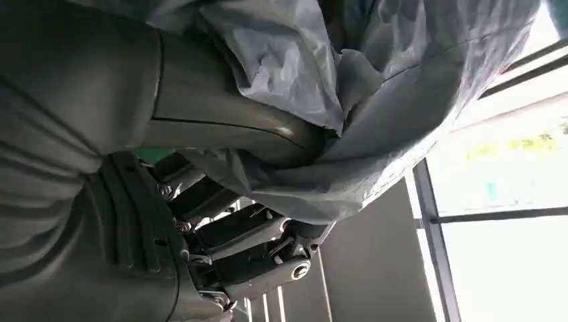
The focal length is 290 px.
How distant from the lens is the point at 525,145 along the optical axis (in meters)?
2.020

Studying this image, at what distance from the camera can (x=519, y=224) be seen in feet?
6.777

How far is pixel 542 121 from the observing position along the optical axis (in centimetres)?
193.0

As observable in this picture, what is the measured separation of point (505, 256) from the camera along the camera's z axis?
2.150m

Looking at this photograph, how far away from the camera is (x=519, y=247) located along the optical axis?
6.785 ft

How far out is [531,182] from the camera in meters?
1.993

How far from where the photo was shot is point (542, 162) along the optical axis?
193.5cm

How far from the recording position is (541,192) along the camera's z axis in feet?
6.378

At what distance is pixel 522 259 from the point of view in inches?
80.84
